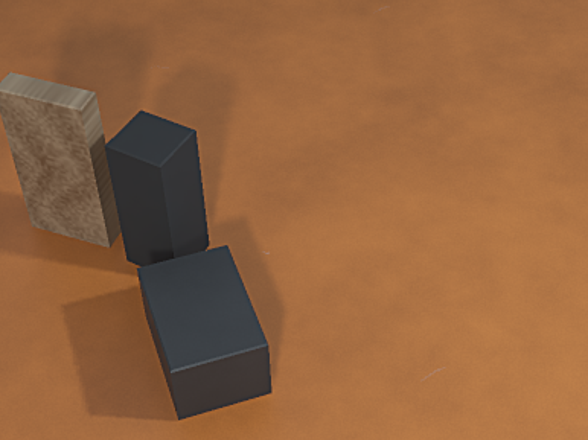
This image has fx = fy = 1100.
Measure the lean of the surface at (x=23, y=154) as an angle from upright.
0°

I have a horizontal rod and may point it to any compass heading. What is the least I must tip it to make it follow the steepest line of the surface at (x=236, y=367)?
90°

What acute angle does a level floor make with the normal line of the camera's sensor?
45°

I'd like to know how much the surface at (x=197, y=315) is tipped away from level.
0°

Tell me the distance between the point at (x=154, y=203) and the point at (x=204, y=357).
84 mm

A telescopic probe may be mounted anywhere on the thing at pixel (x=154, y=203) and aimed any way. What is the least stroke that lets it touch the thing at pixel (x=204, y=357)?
16 mm

